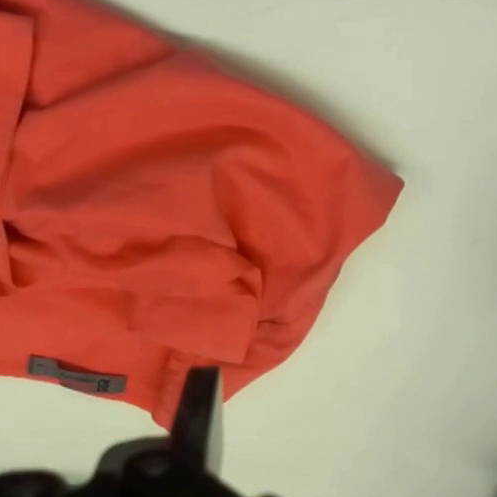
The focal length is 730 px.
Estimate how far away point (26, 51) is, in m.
0.394
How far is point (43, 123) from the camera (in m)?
0.403
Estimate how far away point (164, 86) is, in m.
0.404
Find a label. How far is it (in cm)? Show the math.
Pixel: (77, 376)
Endpoints: (27, 365), (125, 389)
Apparent size = √((125 - 27)² + (389 - 365)²) = 101 px
True size ≈ 6.8 cm
Distance from the camera = focal length · true size / apparent size = 730 · 6.8 / 101 = 49.1 cm
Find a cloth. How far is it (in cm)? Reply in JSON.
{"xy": [100, 175], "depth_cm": 41.2}
